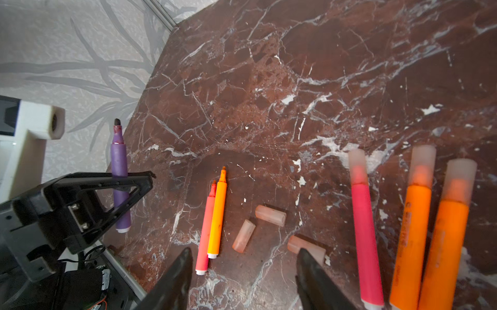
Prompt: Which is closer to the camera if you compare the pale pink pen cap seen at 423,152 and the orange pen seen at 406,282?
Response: The orange pen

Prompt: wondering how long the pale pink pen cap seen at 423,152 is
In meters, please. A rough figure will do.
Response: ~0.04 meters

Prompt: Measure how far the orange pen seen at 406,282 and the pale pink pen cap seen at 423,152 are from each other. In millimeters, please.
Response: ~104 millimeters

